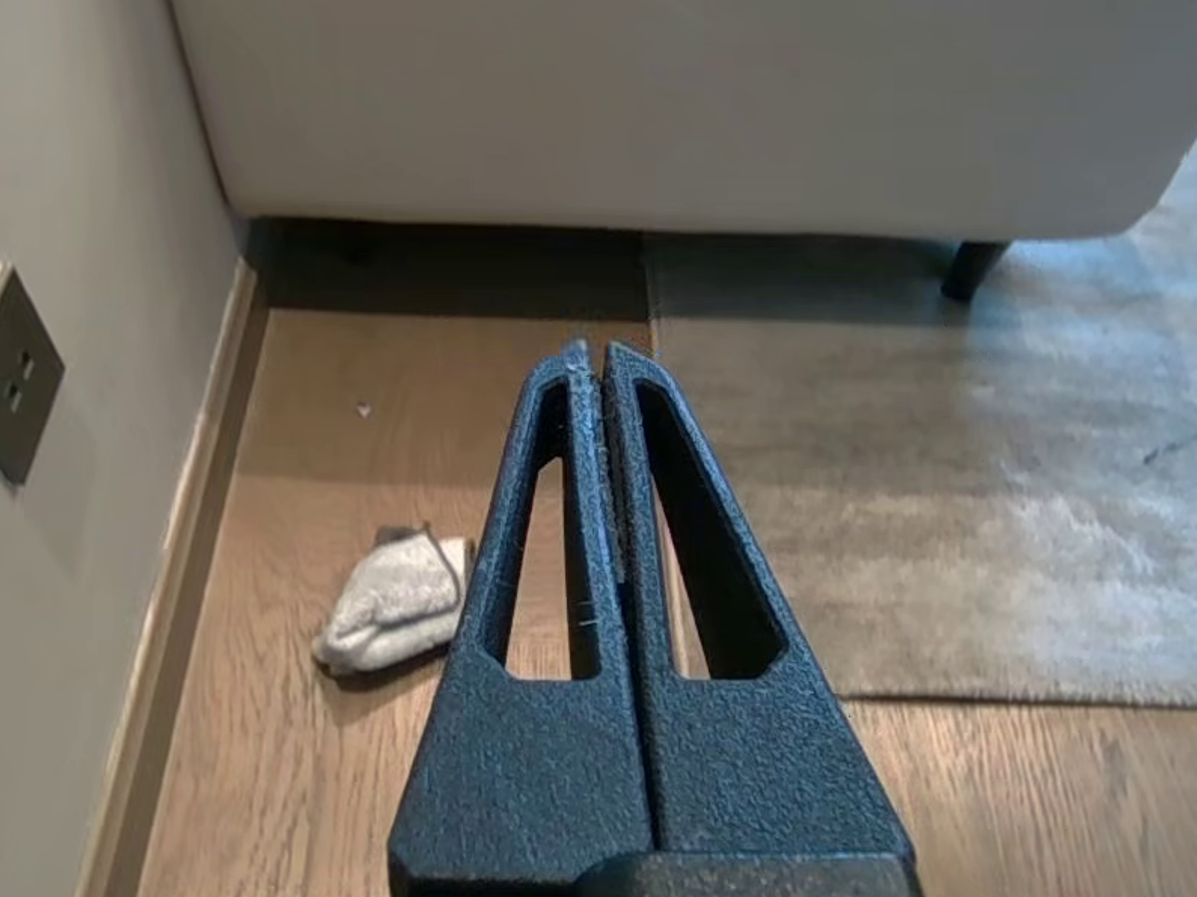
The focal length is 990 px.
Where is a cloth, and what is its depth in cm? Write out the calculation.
Pixel: (392, 602)
Edges: (367, 672), (434, 537)
Span in pixels = sqrt((434 - 367)^2 + (672 - 537)^2) = 151 px
Physical span: about 11.9 cm
Depth = focal length * physical span / span in pixels = 990 * 11.9 / 151 = 78.0 cm
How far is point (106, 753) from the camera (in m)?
0.68
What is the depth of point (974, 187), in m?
0.86
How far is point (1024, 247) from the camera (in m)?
1.11
